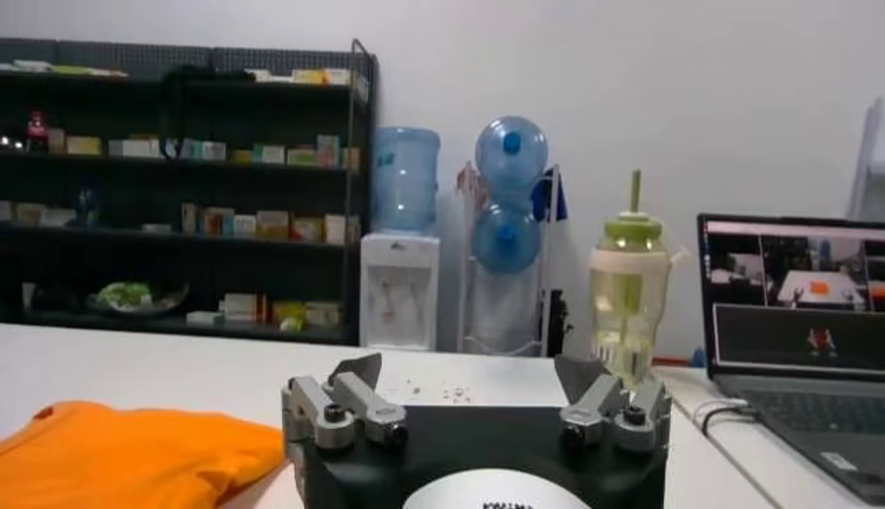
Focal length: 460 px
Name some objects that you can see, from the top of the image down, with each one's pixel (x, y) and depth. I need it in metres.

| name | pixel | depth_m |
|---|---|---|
| black shelf | [36, 83] | 1.928 |
| red soda bottle | [36, 130] | 1.849 |
| blue water jug | [510, 152] | 1.581 |
| black shelf | [7, 159] | 2.106 |
| blue water jug | [404, 174] | 1.752 |
| blue water jug | [506, 237] | 1.619 |
| green plastic water bottle | [629, 266] | 0.594 |
| white water dispenser | [398, 273] | 1.726 |
| black laptop | [794, 309] | 0.664 |
| white bottle rack | [509, 314] | 2.098 |
| black shelf | [166, 324] | 1.897 |
| orange cloth | [75, 454] | 0.407 |

